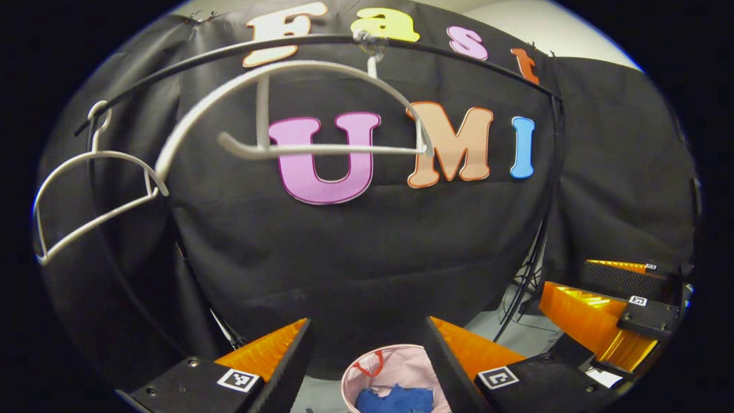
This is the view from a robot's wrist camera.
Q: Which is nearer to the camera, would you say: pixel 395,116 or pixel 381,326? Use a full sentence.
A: Between pixel 395,116 and pixel 381,326, the one more in the foreground is pixel 395,116.
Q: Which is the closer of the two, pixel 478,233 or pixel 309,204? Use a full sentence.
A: Of pixel 309,204 and pixel 478,233, the one nearer the lens is pixel 309,204.
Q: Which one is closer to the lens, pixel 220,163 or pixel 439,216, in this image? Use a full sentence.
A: Out of pixel 220,163 and pixel 439,216, closest to the camera is pixel 220,163.
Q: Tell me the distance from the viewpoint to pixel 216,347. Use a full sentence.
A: Pixel 216,347 is at a depth of 0.509 m.
